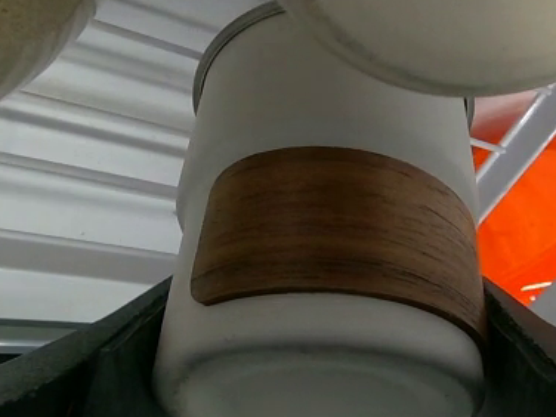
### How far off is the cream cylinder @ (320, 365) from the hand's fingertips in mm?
57 millimetres

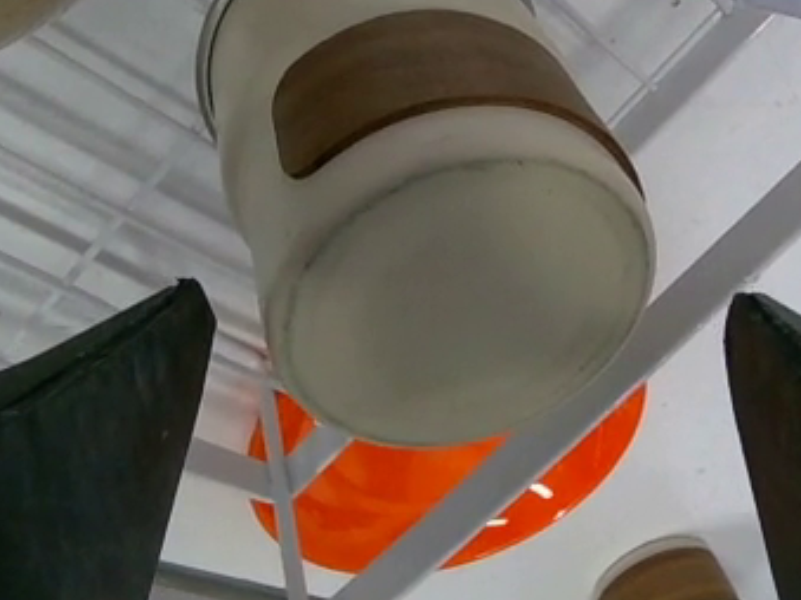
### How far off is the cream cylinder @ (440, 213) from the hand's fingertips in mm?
24 millimetres

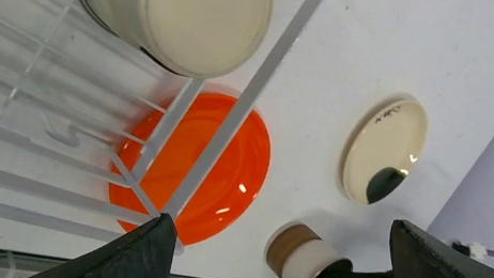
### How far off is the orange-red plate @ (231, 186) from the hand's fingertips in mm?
268 millimetres

